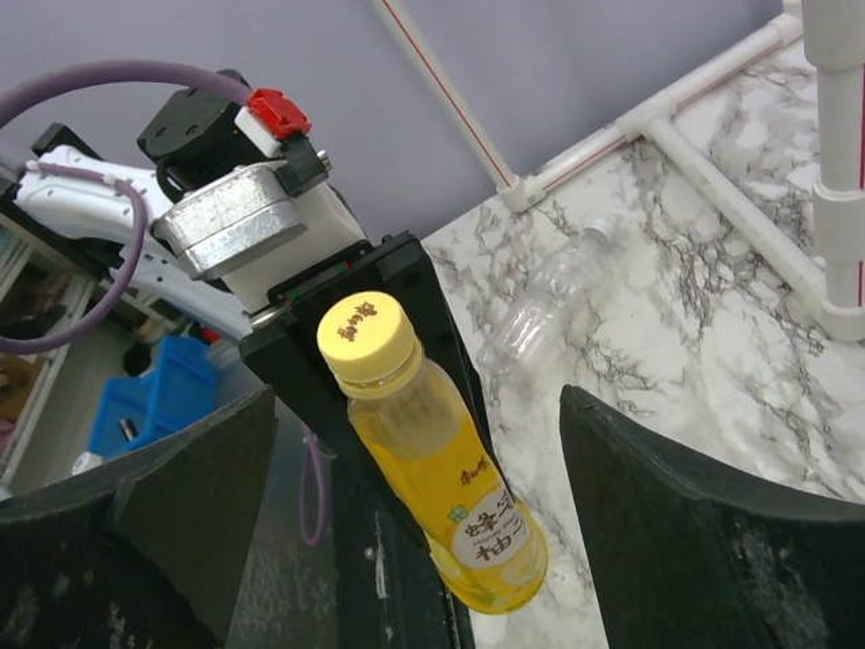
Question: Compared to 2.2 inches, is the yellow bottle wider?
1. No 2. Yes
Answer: 1

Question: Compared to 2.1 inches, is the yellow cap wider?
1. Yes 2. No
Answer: 2

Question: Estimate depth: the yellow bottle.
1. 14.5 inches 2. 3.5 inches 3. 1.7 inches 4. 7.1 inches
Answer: 4

